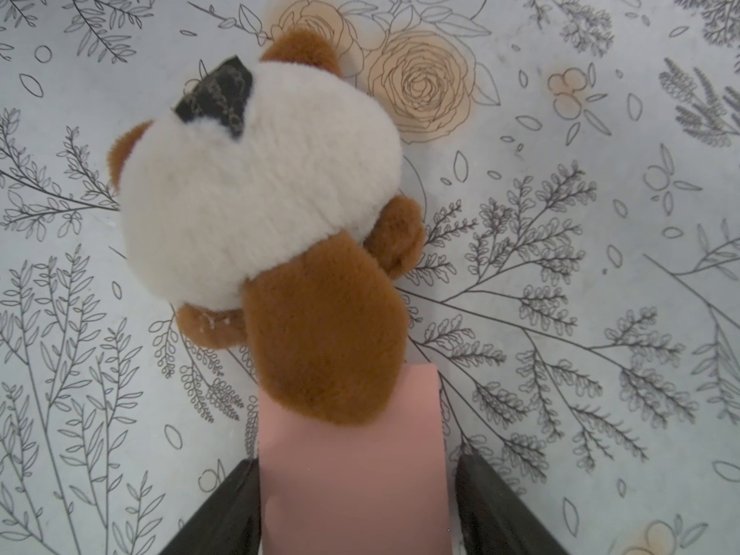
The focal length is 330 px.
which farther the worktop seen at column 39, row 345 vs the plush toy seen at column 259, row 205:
the worktop
